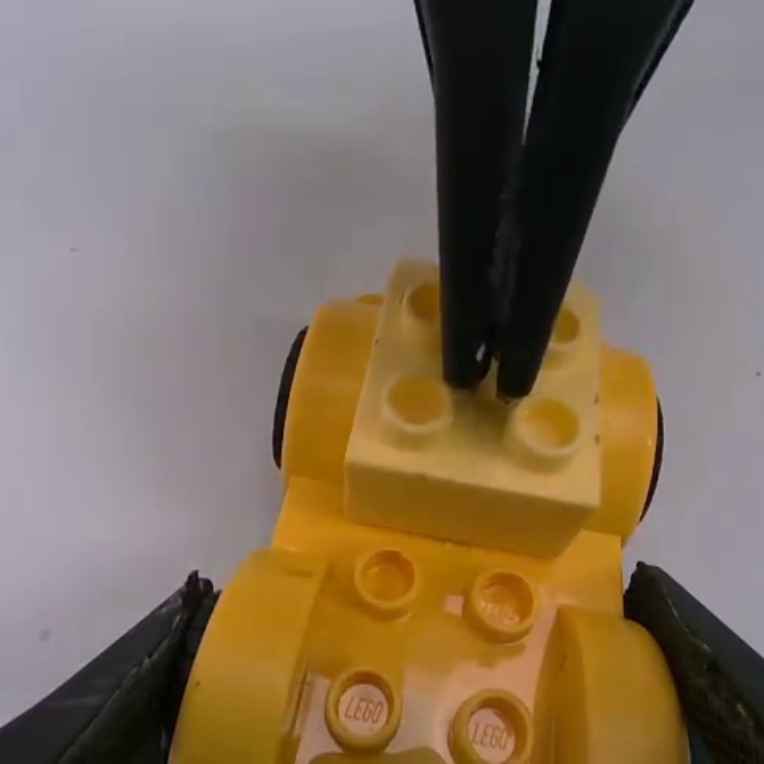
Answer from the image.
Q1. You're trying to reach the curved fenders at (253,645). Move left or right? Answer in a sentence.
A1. In the photo, the curved fenders at (253,645) is found to the left of the gripper.

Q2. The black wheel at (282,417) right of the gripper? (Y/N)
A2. N

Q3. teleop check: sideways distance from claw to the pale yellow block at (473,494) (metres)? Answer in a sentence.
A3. The horizontal offset in the image from the tool tip to the pale yellow block at (473,494) is 0.010 m right.

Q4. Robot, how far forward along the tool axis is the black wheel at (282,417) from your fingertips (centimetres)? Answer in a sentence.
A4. The axial distance from the jaws to the black wheel at (282,417) is 1.9 cm.

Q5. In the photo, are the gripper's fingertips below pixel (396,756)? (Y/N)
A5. N.

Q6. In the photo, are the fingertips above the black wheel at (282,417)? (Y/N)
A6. N.

